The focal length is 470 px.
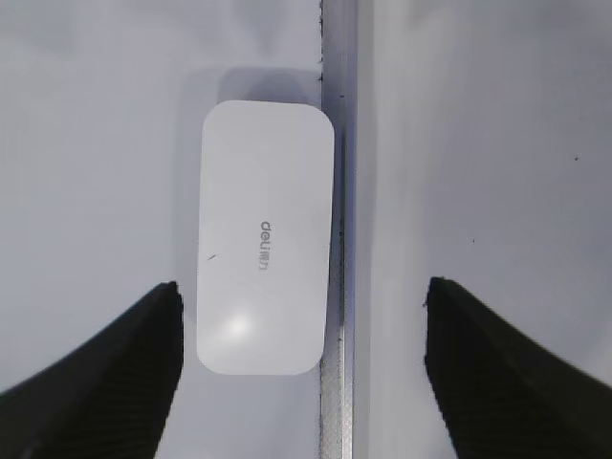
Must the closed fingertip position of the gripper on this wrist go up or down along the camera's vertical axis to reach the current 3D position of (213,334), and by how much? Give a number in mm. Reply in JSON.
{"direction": "down", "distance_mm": 32}

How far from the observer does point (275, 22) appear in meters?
0.24

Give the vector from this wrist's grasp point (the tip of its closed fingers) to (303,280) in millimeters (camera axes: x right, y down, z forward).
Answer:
(-1, 7, 97)

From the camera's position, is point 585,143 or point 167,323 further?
point 585,143

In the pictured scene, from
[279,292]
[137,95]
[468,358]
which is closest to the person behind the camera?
[468,358]

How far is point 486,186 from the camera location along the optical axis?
26.4 cm

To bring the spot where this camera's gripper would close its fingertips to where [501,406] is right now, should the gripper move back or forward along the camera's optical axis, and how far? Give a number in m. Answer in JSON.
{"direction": "back", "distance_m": 0.038}

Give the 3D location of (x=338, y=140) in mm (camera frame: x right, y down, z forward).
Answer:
(16, -39, 251)

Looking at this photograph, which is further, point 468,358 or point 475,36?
point 475,36

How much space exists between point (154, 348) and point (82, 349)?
1.6 cm

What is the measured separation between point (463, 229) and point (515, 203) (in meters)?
0.03

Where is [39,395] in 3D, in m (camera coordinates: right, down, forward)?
(-0.040, 0.028, 0.071)

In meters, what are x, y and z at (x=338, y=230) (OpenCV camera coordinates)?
(0.017, 0.010, 0.252)

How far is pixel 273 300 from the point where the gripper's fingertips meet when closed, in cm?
10.0

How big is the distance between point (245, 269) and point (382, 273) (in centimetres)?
8.6

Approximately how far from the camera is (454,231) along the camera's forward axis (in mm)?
265

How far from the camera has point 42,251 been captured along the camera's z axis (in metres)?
0.24

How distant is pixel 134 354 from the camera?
0.09 metres

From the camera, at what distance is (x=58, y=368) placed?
0.08 m

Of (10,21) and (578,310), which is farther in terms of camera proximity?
(578,310)

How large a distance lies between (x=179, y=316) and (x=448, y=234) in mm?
185

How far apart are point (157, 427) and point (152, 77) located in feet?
0.61

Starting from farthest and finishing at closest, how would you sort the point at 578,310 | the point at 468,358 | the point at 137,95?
the point at 578,310, the point at 137,95, the point at 468,358

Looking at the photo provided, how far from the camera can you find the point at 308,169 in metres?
0.21

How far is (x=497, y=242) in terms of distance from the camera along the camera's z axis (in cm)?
26.7

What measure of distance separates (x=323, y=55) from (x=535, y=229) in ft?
0.50

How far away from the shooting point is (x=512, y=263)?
10.60 inches
